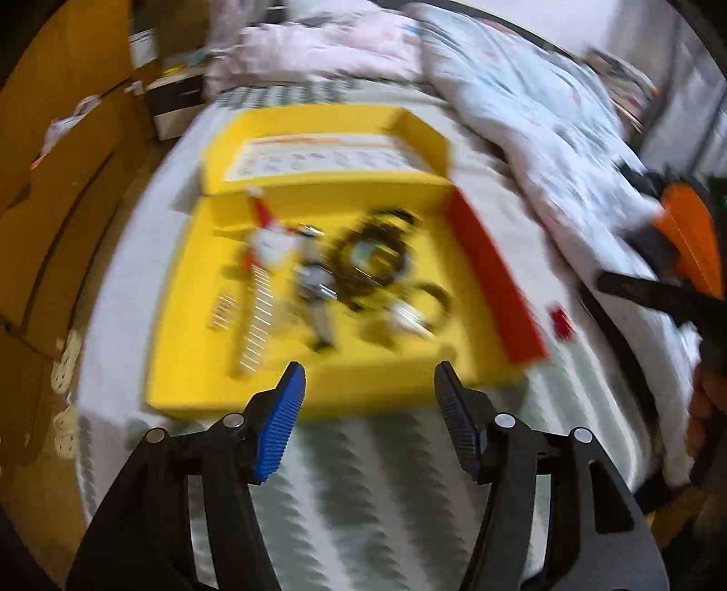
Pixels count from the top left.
Which object has the greater depth, the surface at (500, 428) or the surface at (441, 427)?
The surface at (441, 427) is further away.
How much distance lies between the surface at (360, 127) and the surface at (547, 500), point to point? [m]
It's about 0.66 metres.
What's the camera's distance to the surface at (547, 500)? [m]
Its depth is about 0.19 metres.
What's the camera's distance to the surface at (360, 127)? [m]
Close to 0.49 metres.
So how far is the surface at (433, 489) from the surface at (500, 428)? [m]
Approximately 0.19 metres.
how far away is the surface at (414, 97) from the camera in this shot
[m]
Estimated at 0.63 metres.
Report the depth value at the surface at (290, 230). [m]
I'd say 0.33 metres.
Between the surface at (290, 230) and the surface at (441, 427), how far is it? [m]
Around 0.28 metres, point to point.
